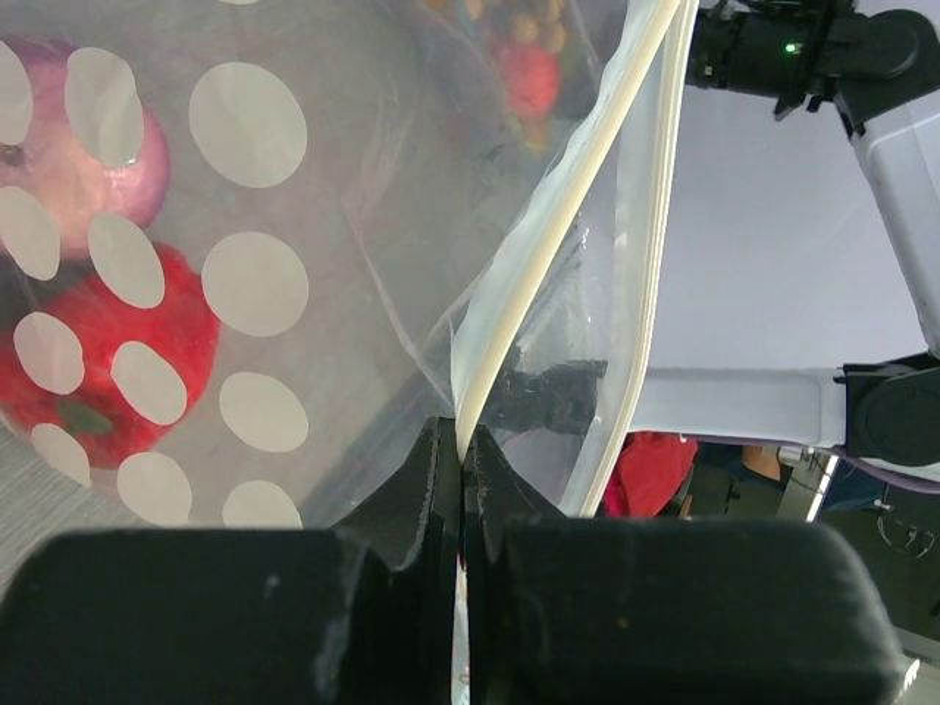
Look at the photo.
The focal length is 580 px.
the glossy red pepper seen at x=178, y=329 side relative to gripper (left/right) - left
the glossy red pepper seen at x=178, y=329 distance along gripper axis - 0.051 m
